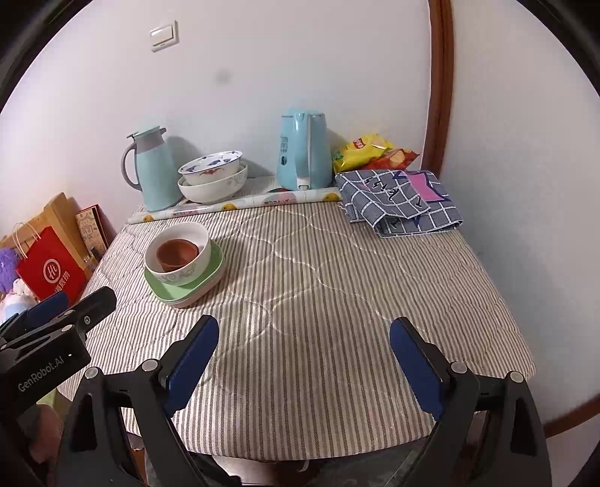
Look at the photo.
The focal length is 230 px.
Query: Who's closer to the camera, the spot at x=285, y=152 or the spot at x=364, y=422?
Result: The spot at x=364, y=422.
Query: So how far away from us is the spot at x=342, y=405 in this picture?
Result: ~22.8 centimetres.
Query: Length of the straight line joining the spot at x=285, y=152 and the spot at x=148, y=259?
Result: ~38.5 centimetres.
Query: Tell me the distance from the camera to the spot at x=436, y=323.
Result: ~29.5 centimetres.
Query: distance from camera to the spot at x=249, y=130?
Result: ~58.2 centimetres.
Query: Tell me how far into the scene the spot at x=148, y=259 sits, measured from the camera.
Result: ~32.0 centimetres.
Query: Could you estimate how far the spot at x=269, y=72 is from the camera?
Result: ~47.4 centimetres.
